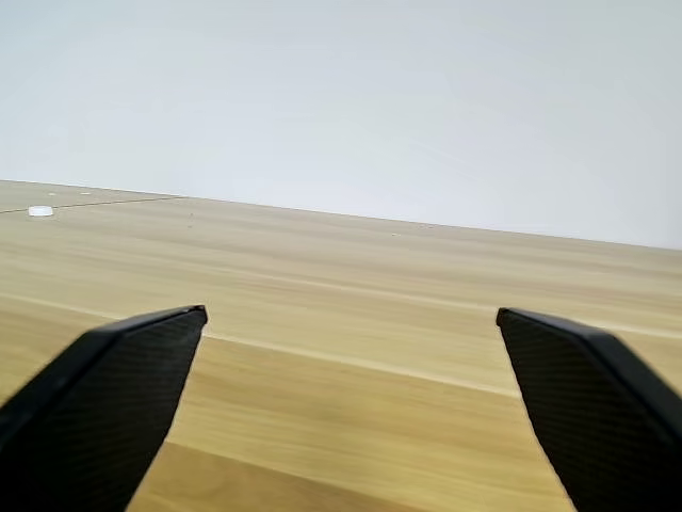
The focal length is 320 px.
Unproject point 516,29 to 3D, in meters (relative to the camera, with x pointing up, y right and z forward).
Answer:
(0.359, 0.249, 0.471)

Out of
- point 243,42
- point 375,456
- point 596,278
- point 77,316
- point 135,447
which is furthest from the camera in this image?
point 243,42

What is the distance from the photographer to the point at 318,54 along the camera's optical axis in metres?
0.52

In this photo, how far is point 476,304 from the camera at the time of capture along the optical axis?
1.004 ft

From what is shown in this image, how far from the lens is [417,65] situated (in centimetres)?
50.3

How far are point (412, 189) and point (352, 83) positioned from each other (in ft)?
0.65

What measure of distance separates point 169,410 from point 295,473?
7.8cm

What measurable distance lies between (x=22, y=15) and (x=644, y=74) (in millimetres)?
1033

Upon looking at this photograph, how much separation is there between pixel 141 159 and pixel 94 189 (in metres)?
0.13

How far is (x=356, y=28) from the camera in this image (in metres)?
0.50

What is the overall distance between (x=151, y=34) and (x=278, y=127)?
251 mm

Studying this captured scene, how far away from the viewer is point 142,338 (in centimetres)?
6.8

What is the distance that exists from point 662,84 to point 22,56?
3.526 ft

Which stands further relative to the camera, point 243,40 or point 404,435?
point 243,40

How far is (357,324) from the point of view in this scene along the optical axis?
0.25 m

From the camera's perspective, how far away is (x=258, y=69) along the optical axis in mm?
533

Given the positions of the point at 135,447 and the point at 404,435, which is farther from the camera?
the point at 404,435

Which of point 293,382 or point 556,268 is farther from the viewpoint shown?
point 556,268

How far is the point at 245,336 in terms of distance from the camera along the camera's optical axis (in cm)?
22.6

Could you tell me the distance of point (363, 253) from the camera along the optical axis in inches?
16.43

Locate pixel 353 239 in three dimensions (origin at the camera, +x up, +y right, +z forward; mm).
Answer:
(52, 10, 472)

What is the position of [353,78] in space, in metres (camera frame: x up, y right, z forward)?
(0.316, 0.011, 0.520)

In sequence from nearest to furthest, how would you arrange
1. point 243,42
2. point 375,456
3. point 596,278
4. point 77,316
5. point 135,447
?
point 135,447 → point 375,456 → point 77,316 → point 596,278 → point 243,42
